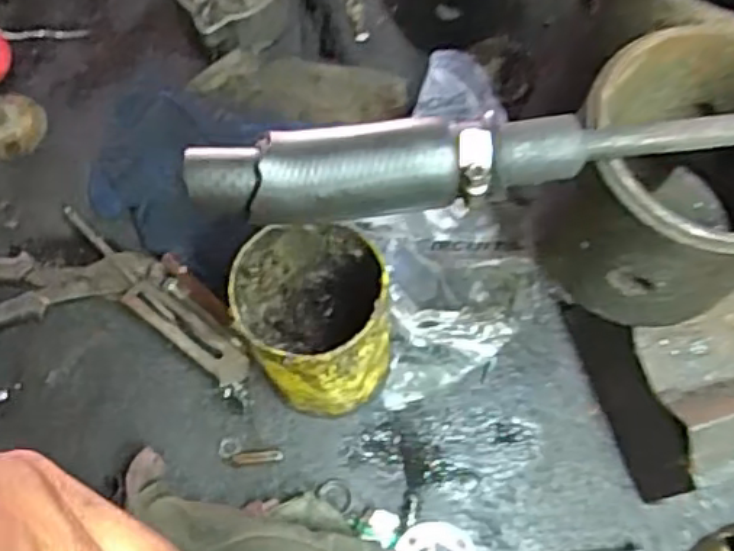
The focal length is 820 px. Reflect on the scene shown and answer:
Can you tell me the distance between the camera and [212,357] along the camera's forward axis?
468 millimetres

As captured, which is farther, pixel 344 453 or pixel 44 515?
pixel 344 453

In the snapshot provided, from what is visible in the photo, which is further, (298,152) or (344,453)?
(344,453)

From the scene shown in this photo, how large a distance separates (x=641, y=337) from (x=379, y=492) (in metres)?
0.164

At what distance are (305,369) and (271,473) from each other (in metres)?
0.110

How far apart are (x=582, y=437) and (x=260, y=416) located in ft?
0.614

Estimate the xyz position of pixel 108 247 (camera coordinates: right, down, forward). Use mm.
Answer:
(-162, -18, 506)

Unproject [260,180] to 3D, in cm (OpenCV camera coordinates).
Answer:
(-3.4, -3.0, 26.0)

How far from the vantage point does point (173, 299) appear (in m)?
0.484

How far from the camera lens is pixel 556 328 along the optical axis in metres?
0.504

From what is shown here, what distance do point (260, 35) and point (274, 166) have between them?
13.29 inches

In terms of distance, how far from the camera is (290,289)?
0.463 meters

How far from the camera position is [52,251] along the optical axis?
0.520 metres

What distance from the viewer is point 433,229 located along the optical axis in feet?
1.611

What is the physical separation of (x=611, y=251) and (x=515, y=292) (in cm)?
18.4

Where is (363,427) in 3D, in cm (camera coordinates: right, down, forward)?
(-0.2, 8.8, 47.5)

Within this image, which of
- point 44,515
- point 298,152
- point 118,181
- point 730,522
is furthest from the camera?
point 118,181

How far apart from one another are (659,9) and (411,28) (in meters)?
0.281

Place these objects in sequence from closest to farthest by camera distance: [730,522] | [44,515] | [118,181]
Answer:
[44,515], [730,522], [118,181]

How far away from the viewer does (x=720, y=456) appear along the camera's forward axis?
1.306 ft

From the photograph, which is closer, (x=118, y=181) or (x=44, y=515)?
(x=44, y=515)

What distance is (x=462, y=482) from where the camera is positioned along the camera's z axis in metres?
0.464

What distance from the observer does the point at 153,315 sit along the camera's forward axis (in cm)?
47.2
